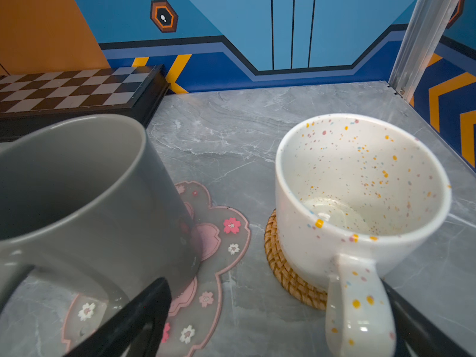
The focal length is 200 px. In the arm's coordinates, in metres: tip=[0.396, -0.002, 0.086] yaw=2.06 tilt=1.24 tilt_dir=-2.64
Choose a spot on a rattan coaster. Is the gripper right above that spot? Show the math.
Rattan coaster: at (285, 275)
Spot straight below the gripper: (270, 321)
Offset right in the image ≈ 0.014 m
Offset up in the image ≈ 0.028 m
Image right, in the arm's axes = (cos(yaw), sin(yaw)) = (cos(2.06), sin(2.06)) = (-0.470, 0.883)
Image up, in the arm's axes = (-sin(yaw), cos(yaw)) = (-0.883, -0.470)
Move = offset right × image right + offset up × image up = 0.014 × (-0.470, 0.883) + 0.028 × (-0.883, -0.470) = (-0.031, -0.001) m
Goal = tip + move = (0.396, -0.002) + (-0.031, -0.001) = (0.365, -0.003) m
Length of the move = √((-0.031)² + (-0.001)²) = 0.031 m
Lined up (within 0.02 m)? 0.031 ≥ 0.02, so no
